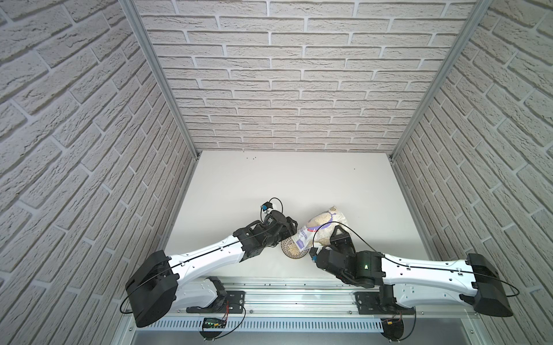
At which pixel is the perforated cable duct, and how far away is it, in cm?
(193, 324), 71.2 cm
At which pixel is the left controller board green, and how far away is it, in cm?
(208, 323), 73.3 cm
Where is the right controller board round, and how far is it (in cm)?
(393, 328), 70.3 cm
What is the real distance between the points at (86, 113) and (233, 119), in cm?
59.5
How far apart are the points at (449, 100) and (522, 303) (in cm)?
72.1
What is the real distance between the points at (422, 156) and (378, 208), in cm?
33.0
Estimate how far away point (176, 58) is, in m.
0.854
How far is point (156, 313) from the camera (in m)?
0.425
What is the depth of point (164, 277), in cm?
46.4
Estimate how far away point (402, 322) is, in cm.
72.2
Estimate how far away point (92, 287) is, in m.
0.598
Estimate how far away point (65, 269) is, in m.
0.524
